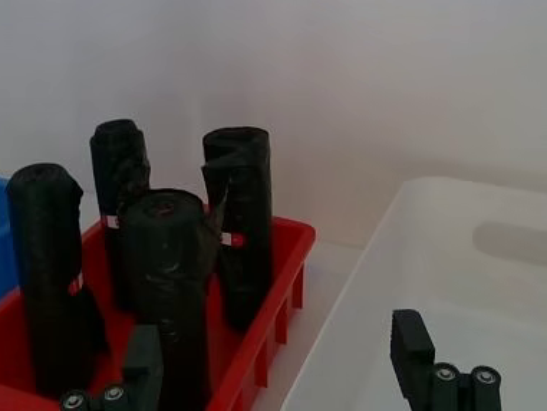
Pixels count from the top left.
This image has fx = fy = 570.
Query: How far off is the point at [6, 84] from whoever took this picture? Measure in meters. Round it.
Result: approx. 0.64 m
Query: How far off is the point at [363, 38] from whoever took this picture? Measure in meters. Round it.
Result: approx. 0.48 m
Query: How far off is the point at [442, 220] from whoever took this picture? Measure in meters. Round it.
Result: approx. 0.46 m
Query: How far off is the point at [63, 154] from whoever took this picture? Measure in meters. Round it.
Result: approx. 0.66 m
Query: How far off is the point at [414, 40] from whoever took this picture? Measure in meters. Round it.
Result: approx. 0.47 m
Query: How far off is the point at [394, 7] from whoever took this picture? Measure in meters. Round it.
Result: approx. 0.46 m
